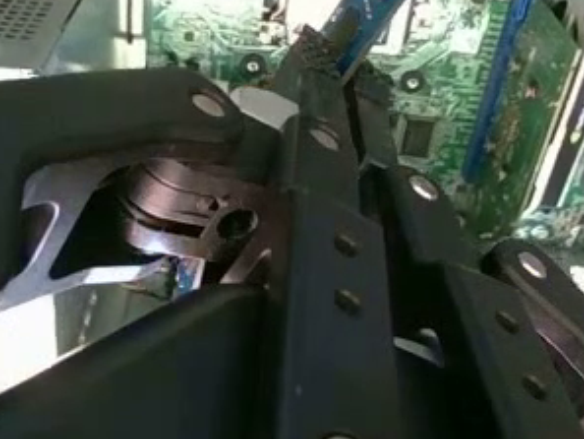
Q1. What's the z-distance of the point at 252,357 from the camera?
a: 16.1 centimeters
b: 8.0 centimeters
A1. b

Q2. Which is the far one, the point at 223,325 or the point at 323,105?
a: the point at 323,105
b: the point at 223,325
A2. a

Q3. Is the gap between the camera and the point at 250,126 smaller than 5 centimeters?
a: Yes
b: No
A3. b

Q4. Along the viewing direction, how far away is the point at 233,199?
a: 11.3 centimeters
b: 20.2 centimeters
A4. a

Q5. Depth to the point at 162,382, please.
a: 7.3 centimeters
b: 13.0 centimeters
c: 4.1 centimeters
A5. a

